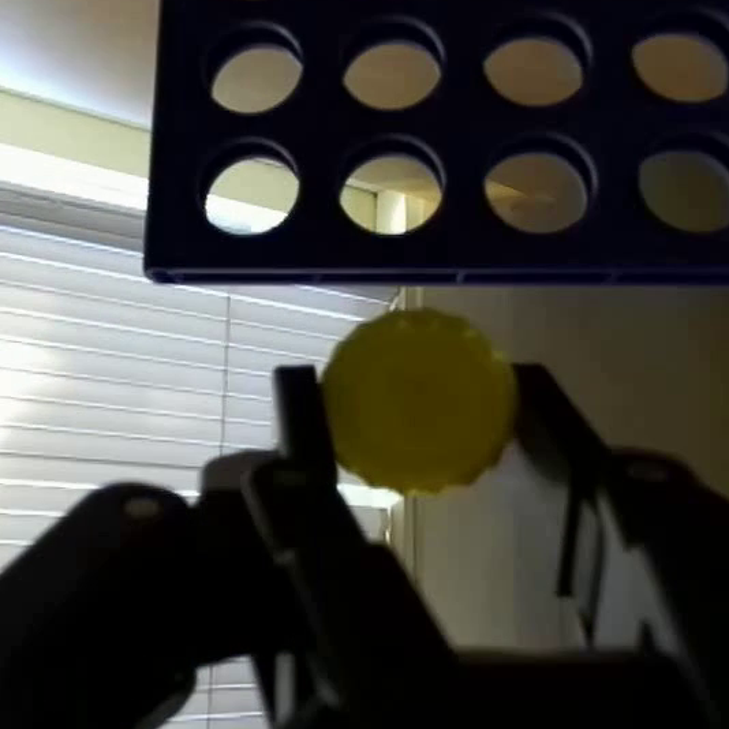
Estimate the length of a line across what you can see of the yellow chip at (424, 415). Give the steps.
Actual size ≈ 2.9 cm
Opposite edges: (401, 309), (442, 492)
Size in pixels = √((442 - 401)² + (492 - 309)²) = 188 px
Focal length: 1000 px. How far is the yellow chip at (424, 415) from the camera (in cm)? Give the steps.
Distance from the camera = focal length · actual size / size in pixels = 1000 · 2.9 / 188 = 15.4 cm
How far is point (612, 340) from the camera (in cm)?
102.8
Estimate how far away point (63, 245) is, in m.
0.75
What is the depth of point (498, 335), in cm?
94.8
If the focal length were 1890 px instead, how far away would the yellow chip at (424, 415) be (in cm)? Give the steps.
Distance from the camera = focal length · actual size / size in pixels = 1890 · 2.9 / 188 = 29.2 cm
